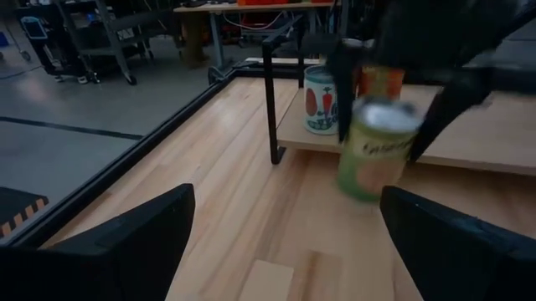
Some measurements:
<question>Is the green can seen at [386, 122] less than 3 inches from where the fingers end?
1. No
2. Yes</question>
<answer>1</answer>
